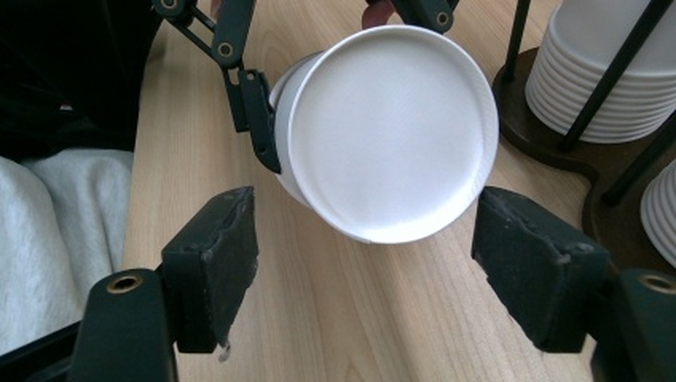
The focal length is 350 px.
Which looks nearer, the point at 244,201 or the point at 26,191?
the point at 244,201

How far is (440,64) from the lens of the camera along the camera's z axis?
104 mm

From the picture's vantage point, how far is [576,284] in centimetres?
6.6

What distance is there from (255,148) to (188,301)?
0.255 ft

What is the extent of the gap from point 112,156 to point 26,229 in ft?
0.366

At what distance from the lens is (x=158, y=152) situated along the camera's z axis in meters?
0.274

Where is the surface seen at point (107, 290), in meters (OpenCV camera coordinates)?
(-0.041, 0.018, 0.062)

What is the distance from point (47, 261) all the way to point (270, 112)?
0.163 m

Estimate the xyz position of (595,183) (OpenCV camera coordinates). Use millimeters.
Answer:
(140, -4, 186)

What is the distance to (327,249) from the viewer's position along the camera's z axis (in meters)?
0.204

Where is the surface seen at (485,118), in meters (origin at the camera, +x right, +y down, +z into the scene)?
(0.046, -0.023, 0.108)

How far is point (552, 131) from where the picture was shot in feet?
0.677

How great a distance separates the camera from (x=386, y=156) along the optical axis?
0.109m

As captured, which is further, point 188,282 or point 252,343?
point 252,343

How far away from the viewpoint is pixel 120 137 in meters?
0.315

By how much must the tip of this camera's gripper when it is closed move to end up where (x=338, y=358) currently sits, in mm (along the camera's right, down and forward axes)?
(-8, 77, 59)

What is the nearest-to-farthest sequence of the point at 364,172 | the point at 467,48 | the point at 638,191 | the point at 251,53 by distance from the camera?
the point at 364,172
the point at 638,191
the point at 467,48
the point at 251,53

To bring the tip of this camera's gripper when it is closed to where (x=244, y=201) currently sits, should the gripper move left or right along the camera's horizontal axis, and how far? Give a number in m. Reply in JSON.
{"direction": "left", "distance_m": 0.033}

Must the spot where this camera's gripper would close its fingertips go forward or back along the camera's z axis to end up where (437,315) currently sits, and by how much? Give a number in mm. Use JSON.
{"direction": "forward", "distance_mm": 62}

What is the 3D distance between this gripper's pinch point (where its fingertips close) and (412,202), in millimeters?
16

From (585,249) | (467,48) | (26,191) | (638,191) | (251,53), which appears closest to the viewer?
(585,249)

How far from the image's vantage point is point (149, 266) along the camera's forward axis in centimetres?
21.9

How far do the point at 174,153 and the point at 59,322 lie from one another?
0.137 metres

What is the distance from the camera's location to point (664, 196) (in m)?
0.156

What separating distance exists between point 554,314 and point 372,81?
74 mm

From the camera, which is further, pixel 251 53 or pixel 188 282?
pixel 251 53
